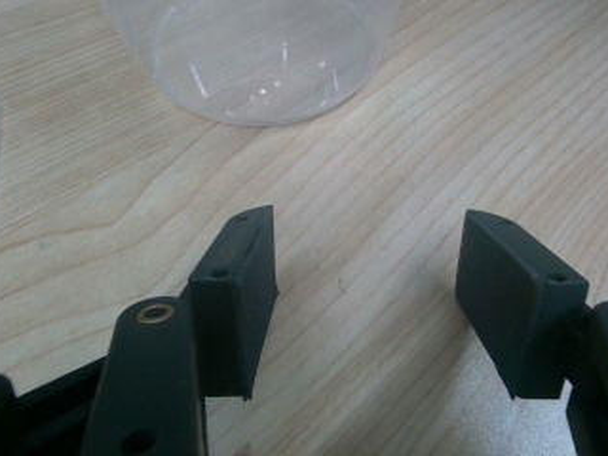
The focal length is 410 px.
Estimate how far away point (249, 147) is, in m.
0.131
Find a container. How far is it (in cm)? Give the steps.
Pixel: (259, 61)
Endpoints: (139, 62), (379, 62)
Apparent size = 379 − 139 = 240 px
Actual size ≈ 8.7 cm
Depth = focal length × actual size / apparent size = 410 × 8.7 / 240 = 14.9 cm
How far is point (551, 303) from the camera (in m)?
0.067
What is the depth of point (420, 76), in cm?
15.0
